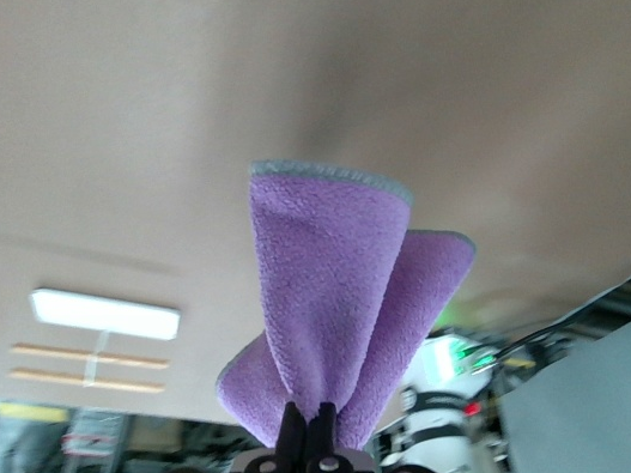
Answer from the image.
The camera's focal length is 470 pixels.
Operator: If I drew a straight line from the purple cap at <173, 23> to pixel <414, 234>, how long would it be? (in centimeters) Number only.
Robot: not in this picture
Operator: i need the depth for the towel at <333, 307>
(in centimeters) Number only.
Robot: 15.9
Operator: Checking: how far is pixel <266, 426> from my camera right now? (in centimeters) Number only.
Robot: 17.2
